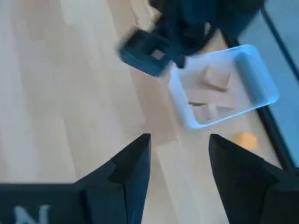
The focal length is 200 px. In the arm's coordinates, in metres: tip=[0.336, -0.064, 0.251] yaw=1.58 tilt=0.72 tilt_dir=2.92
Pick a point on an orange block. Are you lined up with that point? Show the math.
Orange block: pixel (246, 140)
Spot straight below the gripper: (133, 171)
Gap right in the picture: about 0.210 m
Gap up in the picture: about 0.058 m
Picture right, in the arm's axes = (cos(yaw), sin(yaw)) = (cos(1.58), sin(1.58)) = (-0.009, 1.000)
Picture up, in the arm's axes = (-sin(yaw), cos(yaw)) = (-1.000, -0.009)
Move = gap right * picture right + gap up * picture up = 0.210 * (-0.009, 1.000) + 0.058 * (-1.000, -0.009) = (-0.060, 0.209) m
Goal = tip + move = (0.336, -0.064) + (-0.060, 0.209) = (0.276, 0.145) m
Length of the move = sqrt((-0.060)^2 + 0.209^2) = 0.217 m
Lined up (within 0.02 m)? 0.217 >= 0.02, so no
